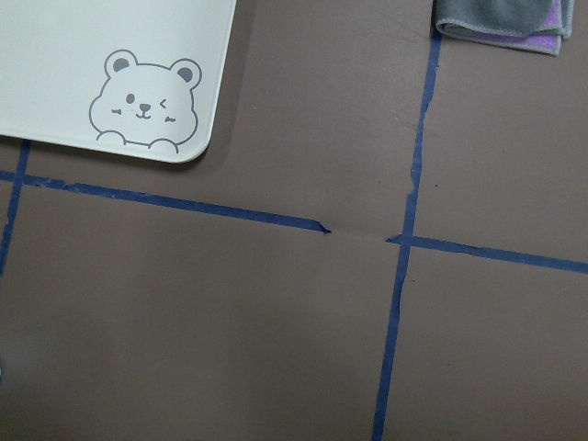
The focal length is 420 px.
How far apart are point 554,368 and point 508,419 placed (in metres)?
0.064

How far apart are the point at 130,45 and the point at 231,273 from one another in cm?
25.8

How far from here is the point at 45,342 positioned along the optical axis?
0.417 meters

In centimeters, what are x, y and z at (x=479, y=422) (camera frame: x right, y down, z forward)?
(17.2, 19.0, 39.5)

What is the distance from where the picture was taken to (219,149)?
1.402 feet

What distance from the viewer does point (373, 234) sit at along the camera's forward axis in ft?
1.360

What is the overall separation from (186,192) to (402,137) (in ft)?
0.728

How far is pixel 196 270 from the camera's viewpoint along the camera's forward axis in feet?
1.371

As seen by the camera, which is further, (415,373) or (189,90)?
(189,90)

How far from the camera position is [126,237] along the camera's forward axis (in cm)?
42.3

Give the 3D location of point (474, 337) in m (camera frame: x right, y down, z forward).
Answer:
(0.170, 0.112, 0.402)

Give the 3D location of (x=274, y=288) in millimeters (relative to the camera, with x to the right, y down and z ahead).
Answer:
(-20, 68, 414)

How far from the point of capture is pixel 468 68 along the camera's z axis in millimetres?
425

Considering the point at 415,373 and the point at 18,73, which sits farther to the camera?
the point at 18,73

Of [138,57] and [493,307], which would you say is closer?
[493,307]

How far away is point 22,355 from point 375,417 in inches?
13.72

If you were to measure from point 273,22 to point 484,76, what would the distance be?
0.723 feet

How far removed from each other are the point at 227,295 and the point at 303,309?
0.076m

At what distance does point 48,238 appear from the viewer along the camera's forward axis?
16.78 inches

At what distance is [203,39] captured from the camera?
437 mm

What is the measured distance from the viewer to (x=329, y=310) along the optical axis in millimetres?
410
